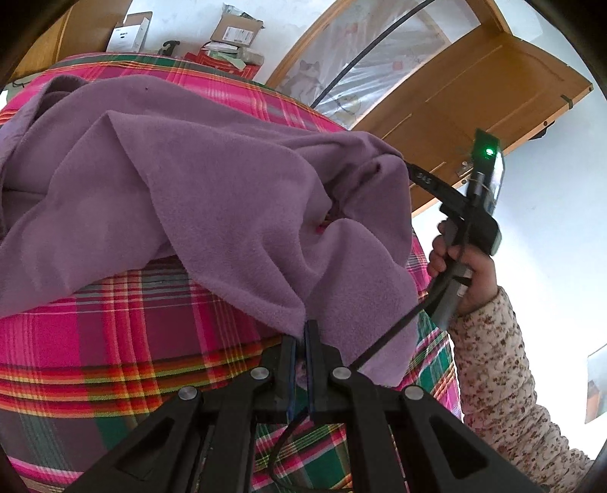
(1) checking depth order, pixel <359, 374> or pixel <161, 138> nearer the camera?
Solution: pixel <359, 374>
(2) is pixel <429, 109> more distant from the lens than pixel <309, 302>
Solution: yes
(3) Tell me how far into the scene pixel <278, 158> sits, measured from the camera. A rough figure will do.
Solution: 14 centimetres
